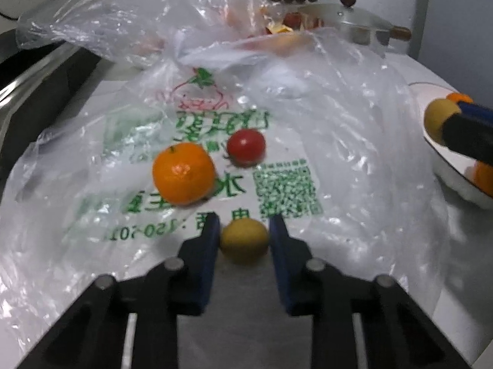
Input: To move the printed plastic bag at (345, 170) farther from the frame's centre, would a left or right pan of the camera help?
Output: left
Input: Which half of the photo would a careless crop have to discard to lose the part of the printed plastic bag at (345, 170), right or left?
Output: right
